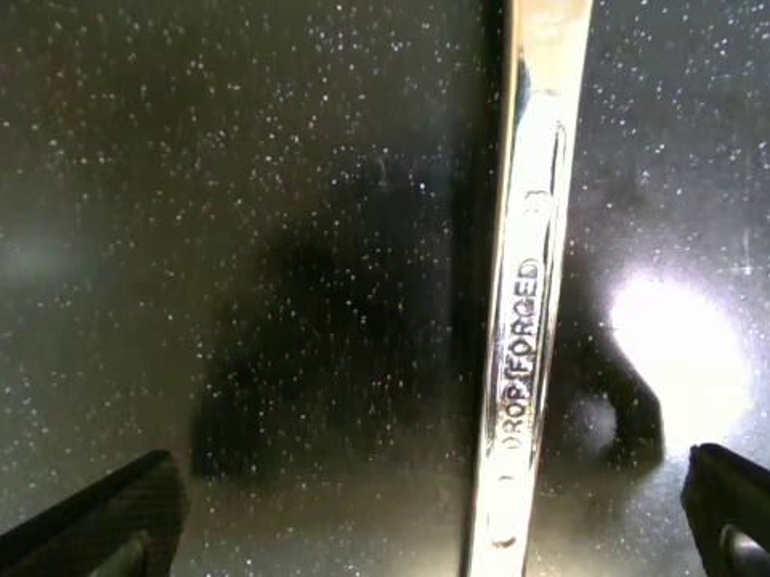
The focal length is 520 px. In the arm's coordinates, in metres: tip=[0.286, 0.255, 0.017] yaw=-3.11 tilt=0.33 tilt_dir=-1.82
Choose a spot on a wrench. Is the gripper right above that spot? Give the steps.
Wrench: at (522, 321)
Going straight down, the gripper lands at: (422, 460)
Error right in the image ≈ 0.018 m
Error up in the image ≈ 0.030 m
Image right, in the arm's axes = (cos(yaw), sin(yaw)) = (cos(-3.11), sin(-3.11)) = (-1.000, -0.032)
Image up, in the arm's axes = (-sin(yaw), cos(yaw)) = (0.032, -1.000)
Move = error right · image right + error up · image up = 0.018 · (-1.000, -0.032) + 0.030 · (0.032, -1.000) = (-0.017, -0.031) m
Goal = tip + move = (0.286, 0.255) + (-0.017, -0.031) = (0.269, 0.224) m
Distance to move = √((-0.017)² + (-0.031)²) = 0.035 m
Lined up (within 0.02 m)? 0.035 ≥ 0.02, so no
